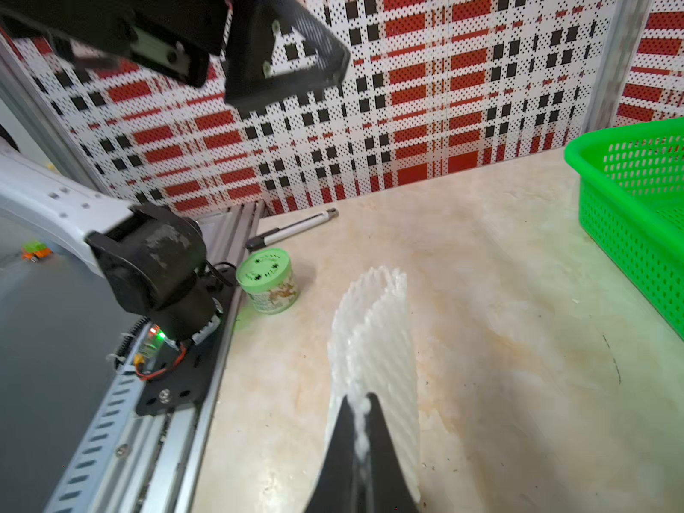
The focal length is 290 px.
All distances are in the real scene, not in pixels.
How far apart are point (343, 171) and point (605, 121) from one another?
0.560 meters

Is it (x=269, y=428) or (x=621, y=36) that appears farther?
(x=621, y=36)

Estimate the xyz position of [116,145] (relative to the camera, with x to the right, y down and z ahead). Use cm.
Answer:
(-41.6, -19.2, 54.5)

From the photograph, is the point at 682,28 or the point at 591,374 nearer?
the point at 591,374

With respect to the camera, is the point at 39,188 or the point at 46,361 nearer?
the point at 39,188

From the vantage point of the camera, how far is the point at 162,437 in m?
0.287

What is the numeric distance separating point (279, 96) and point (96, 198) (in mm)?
255

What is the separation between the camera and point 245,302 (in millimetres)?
400

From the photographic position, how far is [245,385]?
0.306 metres

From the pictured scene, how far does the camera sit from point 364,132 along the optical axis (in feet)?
1.860

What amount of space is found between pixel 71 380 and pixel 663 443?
1.891ft

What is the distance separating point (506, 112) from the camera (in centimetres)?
57.3

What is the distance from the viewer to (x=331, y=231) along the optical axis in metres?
0.484

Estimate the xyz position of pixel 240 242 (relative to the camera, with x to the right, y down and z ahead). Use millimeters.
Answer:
(-177, -24, 511)

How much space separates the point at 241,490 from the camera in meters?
0.237

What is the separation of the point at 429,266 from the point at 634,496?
0.249 m

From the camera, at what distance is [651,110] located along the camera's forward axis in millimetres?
506

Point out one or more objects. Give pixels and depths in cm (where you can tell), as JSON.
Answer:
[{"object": "white foam net", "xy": [376, 337]}, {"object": "small green lidded can", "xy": [267, 279], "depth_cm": 34.5}]
